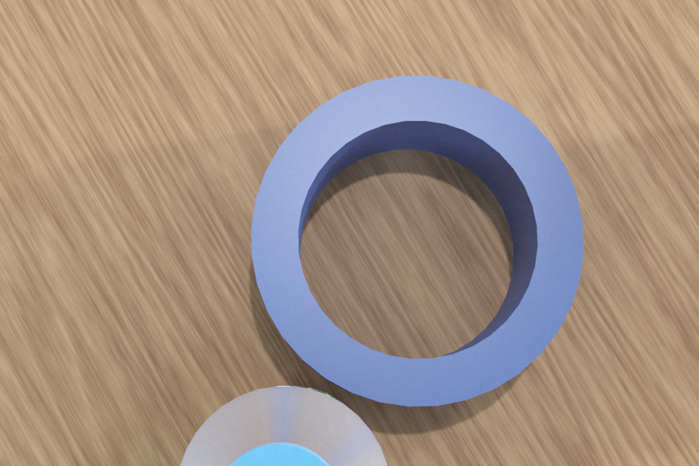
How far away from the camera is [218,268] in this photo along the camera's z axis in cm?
43.1

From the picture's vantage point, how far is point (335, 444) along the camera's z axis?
0.302m

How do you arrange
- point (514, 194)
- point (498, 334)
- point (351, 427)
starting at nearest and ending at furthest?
point (351, 427) < point (498, 334) < point (514, 194)

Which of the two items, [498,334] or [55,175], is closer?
[498,334]

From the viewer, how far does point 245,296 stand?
1.411 ft

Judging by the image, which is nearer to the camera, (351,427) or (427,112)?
(351,427)

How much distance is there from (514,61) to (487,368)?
0.123 meters

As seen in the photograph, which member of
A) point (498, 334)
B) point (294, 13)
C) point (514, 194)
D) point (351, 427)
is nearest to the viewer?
point (351, 427)

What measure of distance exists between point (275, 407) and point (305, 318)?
2.91 inches

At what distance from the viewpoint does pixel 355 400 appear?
1.399 feet

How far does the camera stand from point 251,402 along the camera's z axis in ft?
1.034

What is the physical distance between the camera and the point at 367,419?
42.6 centimetres

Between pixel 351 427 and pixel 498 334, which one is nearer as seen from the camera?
pixel 351 427

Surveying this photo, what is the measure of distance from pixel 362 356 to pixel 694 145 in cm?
15.2

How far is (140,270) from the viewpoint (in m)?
0.430

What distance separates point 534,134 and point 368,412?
114 millimetres

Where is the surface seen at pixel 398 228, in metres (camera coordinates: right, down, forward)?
(0.018, -0.002, 0.434)

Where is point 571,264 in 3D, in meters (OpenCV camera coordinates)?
(0.070, 0.010, 0.386)

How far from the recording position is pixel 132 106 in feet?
1.435

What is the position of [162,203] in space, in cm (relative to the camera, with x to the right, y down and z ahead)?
(-6.6, -1.0, 43.3)

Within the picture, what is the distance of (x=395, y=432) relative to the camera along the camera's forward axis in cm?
42.5

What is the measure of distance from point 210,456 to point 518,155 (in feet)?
0.482
